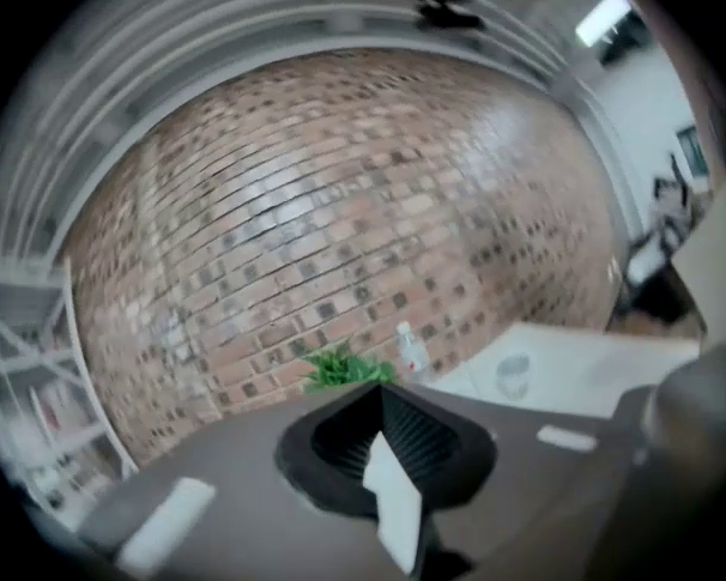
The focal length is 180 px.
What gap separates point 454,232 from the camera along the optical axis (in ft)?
1.826

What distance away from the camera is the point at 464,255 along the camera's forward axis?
1.811ft

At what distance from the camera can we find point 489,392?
0.353 meters

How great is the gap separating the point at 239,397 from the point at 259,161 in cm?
77.9

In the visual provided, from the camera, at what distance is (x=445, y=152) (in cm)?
60.6

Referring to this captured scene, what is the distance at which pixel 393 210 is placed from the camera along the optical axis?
54.0cm

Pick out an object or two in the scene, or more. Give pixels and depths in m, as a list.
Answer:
- fuzzy wall [338, 206]: 0.524 m

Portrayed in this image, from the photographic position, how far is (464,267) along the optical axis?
54.8cm

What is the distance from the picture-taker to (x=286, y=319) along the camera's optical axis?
478mm

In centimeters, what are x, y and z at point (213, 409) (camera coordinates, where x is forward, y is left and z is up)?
(41.4, 47.6, -37.1)

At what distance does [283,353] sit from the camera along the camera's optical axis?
1.527 ft

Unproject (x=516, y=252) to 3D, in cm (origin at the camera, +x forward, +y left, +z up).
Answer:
(58.8, -61.8, 16.0)

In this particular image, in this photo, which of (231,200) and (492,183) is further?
(492,183)

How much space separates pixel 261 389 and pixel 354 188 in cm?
67.4

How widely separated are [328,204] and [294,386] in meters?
0.549

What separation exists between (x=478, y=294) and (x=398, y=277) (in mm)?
290
